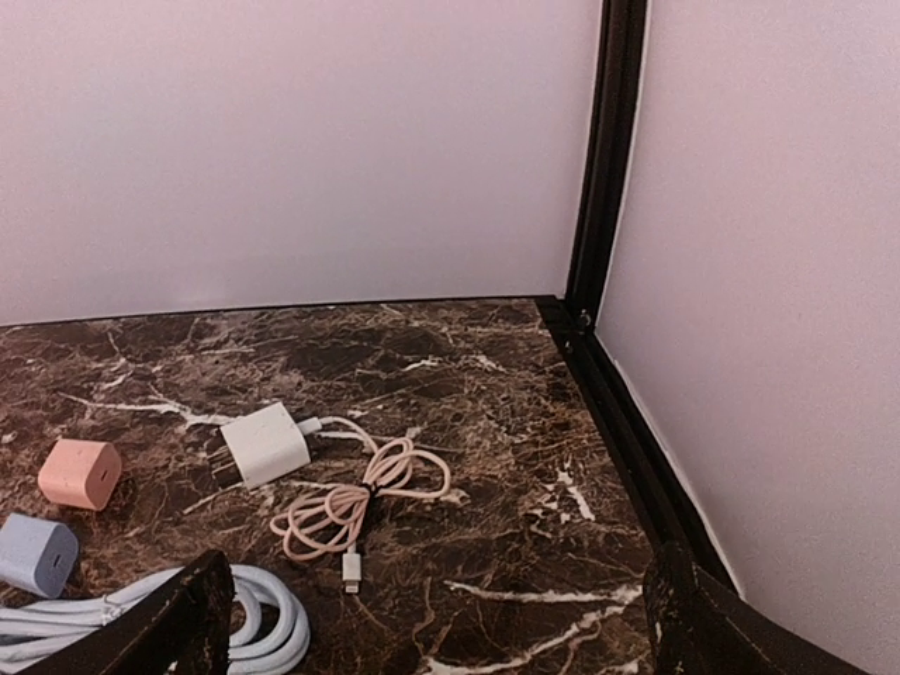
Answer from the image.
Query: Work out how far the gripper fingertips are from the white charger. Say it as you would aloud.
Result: nineteen centimetres
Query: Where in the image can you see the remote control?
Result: no remote control visible
